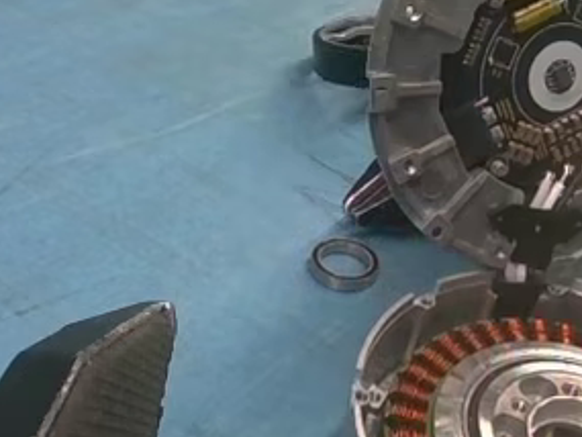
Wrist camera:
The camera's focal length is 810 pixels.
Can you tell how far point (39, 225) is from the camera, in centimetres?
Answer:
24 cm
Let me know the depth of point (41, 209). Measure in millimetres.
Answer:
246 mm
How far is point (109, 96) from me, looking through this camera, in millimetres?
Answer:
307 mm
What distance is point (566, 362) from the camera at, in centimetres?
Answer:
17 cm
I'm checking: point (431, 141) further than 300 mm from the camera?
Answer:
no
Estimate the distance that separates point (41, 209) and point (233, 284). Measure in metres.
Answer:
0.06 m
